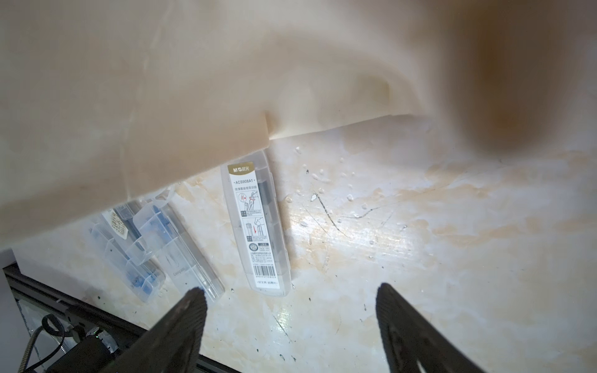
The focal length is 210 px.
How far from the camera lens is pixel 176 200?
0.759 feet

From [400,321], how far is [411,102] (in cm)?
12.2

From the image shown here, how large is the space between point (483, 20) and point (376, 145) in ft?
0.28

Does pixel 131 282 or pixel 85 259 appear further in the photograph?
pixel 85 259

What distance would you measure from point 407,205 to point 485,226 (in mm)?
50

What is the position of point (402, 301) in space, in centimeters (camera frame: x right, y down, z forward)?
(4.2, 4.3, 8.0)

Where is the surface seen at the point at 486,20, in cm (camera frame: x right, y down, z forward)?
(11.0, -8.5, 11.9)

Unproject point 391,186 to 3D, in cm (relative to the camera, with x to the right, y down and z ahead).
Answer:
(7.4, 0.4, 15.6)

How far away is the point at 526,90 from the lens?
12.1cm

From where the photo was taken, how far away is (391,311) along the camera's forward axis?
0.08 meters

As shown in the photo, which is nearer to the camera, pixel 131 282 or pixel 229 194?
pixel 229 194

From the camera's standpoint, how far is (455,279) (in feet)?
0.52

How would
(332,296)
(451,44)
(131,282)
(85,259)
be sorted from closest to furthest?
(451,44) < (332,296) < (131,282) < (85,259)

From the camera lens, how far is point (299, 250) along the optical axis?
19.5 cm

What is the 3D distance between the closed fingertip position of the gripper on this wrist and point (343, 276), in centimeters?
10.6

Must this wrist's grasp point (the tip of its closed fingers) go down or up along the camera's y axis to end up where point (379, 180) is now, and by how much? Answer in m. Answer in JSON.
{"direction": "up", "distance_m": 0.051}

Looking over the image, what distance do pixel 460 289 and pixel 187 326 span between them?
18.7 cm

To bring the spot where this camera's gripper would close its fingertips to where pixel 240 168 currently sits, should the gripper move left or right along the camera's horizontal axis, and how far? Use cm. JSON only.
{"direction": "left", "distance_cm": 4.4}

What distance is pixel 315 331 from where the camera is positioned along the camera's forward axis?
212mm

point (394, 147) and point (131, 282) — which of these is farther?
point (131, 282)

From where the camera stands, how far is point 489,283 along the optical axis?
0.15 metres

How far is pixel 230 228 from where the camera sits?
0.22 m

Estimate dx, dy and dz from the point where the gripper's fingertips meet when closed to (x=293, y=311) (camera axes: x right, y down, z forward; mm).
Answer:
(1, 74, 120)

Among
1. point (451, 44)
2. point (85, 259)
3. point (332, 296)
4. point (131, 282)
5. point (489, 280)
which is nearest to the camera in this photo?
point (451, 44)

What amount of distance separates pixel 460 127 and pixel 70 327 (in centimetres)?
60.9

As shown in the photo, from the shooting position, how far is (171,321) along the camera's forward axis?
7.3 cm

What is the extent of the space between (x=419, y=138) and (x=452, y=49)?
51 mm
